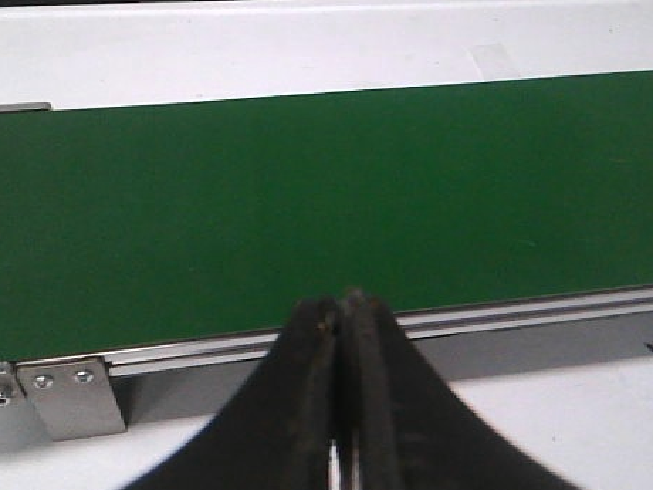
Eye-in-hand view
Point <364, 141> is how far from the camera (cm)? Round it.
Somewhere near 37 centimetres.
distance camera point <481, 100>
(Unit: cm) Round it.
40 centimetres or so.
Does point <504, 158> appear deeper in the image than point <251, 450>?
Yep
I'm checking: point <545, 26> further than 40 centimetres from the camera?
Yep
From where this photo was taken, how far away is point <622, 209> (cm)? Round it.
Approximately 35 centimetres.
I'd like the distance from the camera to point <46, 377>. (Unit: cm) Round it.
Roughly 29 centimetres.
